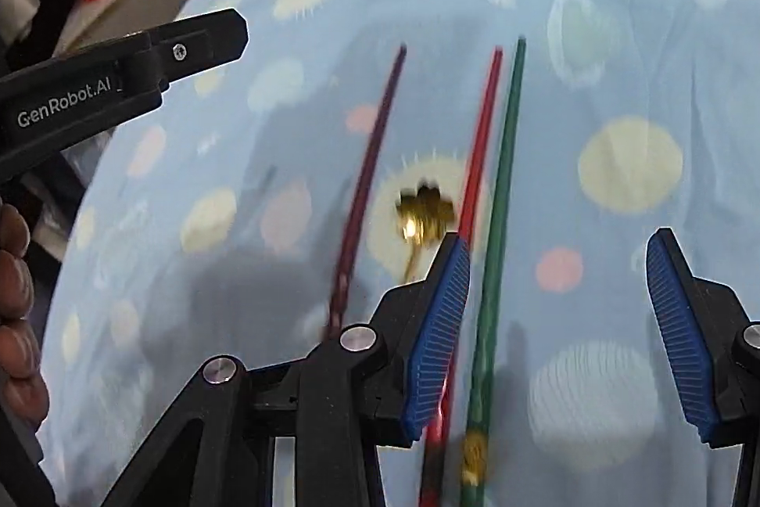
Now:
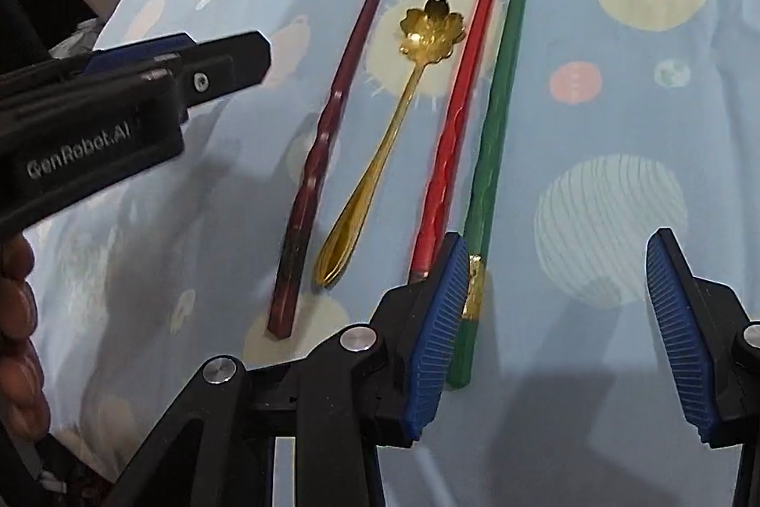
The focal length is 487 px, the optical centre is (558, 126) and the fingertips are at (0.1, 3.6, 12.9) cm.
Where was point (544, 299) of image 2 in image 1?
[538, 471]
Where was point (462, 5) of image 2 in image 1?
[452, 188]
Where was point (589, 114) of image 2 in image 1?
[573, 302]
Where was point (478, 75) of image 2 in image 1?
[472, 258]
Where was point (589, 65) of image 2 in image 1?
[571, 251]
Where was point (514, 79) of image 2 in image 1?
[504, 265]
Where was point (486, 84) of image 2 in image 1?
[479, 270]
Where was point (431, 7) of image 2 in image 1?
[424, 193]
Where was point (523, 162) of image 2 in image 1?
[515, 349]
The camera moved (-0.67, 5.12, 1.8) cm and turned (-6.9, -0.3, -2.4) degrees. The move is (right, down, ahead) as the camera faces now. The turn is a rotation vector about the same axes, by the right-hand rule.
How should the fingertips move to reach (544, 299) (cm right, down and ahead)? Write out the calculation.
Match in image 1: (538, 471)
Lens distortion: too large to triangulate
Depth by eye ≈ 13.7 cm
Right of the camera ≈ -0.4 cm
Down from the camera ≈ 5.1 cm
From the fingertips = (right, down, depth) - fingertips = (-0.4, 5.1, 13.7) - (0.1, 3.6, 12.9) = (-0.5, 1.5, 0.8) cm
Between the fingers? maybe
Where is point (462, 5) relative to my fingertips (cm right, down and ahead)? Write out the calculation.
Match in image 1: (452, 188)
Lens distortion: small
With the camera's turn undone = (452, 188) rotated by (6.9, 0.3, 2.4) degrees = (454, 125)
Disparity in y = 125 - 5 = 120 px
Pixels from centre = 125 - 126 = -1 px
Depth = (focal length · move down - pixels from centre · move ahead) / disparity = (487 · 5.12 - (-1) · 1.8) / 120 = (2493.44 - (-1.8)) / 120 = 2495.24 / 120 = 20.8 cm
Right of the camera ≈ -4.2 cm
Down from the camera ≈ -5.4 cm
From the fingertips = (right, down, depth) - fingertips = (-4.2, -5.4, 20.8) - (0.1, 3.6, 12.9) = (-4.3, -9.0, 7.9) cm
Between the fingers? no
